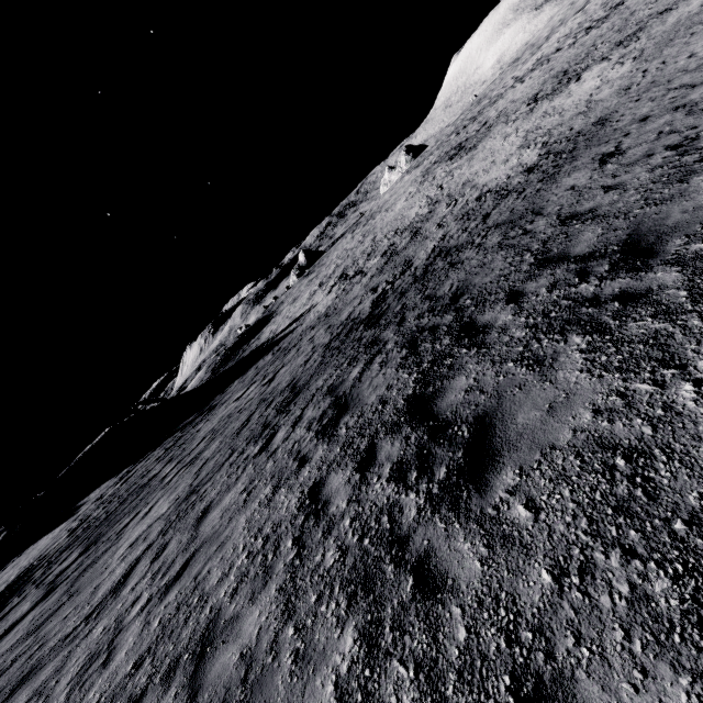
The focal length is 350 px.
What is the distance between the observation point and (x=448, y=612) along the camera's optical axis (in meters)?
2.73

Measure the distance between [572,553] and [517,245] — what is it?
27.3ft

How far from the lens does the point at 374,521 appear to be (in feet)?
13.6

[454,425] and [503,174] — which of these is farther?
[503,174]

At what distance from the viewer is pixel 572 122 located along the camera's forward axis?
16.7 metres

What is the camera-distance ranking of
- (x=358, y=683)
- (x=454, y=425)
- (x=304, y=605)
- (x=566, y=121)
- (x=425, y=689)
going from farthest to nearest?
(x=566, y=121) > (x=454, y=425) > (x=304, y=605) > (x=358, y=683) > (x=425, y=689)

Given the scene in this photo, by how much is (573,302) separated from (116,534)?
14.6 meters

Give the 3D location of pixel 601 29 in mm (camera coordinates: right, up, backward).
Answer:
(21639, 27917, -30438)

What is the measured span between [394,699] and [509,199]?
51.9 feet

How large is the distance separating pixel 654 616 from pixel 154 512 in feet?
40.9

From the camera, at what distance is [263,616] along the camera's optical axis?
13.3 ft

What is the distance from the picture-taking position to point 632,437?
2916 millimetres

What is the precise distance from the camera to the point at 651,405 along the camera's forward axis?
119 inches

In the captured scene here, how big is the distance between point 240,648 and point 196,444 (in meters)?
13.5

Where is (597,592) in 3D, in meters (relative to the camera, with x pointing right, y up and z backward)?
(1.56, -1.53, -2.23)

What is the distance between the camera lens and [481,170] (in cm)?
2409

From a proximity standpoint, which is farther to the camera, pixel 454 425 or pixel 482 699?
pixel 454 425

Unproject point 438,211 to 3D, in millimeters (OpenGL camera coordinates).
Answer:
(6145, 9855, -24734)

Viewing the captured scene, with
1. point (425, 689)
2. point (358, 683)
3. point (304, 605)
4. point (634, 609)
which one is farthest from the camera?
point (304, 605)

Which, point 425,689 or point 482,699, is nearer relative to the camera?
point 482,699

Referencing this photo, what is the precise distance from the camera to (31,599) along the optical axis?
1165cm

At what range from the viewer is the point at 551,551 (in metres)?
2.60

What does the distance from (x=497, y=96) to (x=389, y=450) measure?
7379cm
